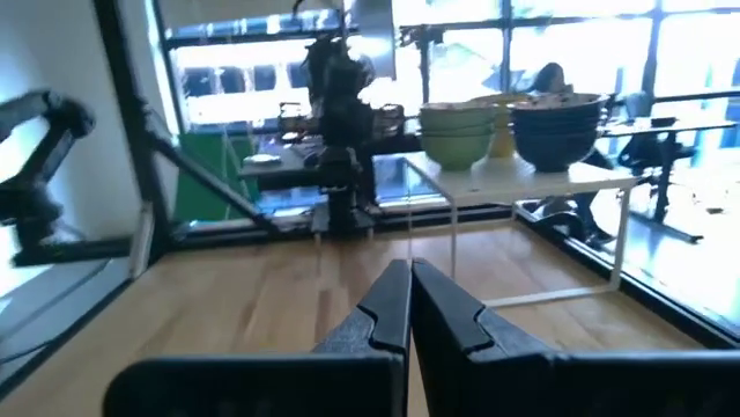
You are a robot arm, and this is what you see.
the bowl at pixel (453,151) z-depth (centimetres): 53
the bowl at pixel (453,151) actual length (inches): 3
